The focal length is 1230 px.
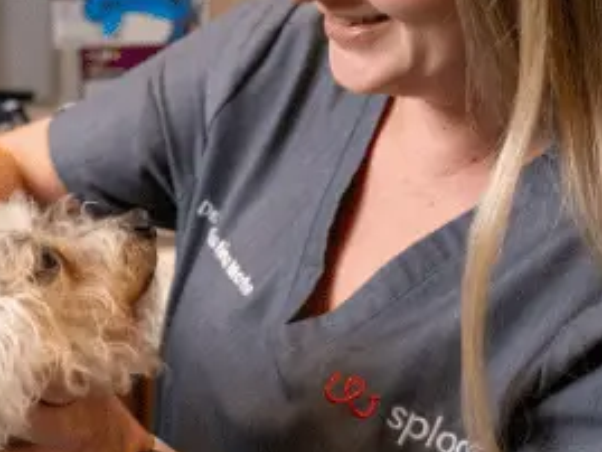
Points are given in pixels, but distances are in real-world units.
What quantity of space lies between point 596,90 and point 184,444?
0.51 meters

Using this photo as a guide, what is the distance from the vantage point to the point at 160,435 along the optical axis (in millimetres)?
1225

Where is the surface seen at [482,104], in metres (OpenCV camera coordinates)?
(0.15, -0.10, 1.03)

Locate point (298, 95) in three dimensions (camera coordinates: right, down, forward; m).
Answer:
(0.00, -0.13, 1.19)

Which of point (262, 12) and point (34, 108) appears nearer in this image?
point (262, 12)

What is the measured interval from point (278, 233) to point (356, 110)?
14 centimetres

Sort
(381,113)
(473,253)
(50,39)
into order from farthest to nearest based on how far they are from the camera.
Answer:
(50,39), (381,113), (473,253)

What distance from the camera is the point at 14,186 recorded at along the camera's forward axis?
4.19ft

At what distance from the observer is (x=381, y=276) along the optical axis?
3.49ft

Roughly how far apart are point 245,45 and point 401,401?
15.9 inches

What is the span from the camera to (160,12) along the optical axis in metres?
2.19

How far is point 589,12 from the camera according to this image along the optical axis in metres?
0.91

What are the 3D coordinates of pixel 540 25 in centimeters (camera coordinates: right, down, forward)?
(17, -14, 88)

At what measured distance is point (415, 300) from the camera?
41.3 inches

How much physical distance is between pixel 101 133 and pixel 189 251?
183 millimetres

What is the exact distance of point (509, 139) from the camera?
0.92m

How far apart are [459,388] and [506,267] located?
11cm

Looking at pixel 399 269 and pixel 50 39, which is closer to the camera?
pixel 399 269

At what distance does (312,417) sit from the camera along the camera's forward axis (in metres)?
1.05

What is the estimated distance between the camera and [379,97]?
1160 mm

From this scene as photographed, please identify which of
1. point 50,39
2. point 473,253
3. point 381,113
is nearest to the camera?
point 473,253

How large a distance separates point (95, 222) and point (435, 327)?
0.33m

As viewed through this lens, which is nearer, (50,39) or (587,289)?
(587,289)
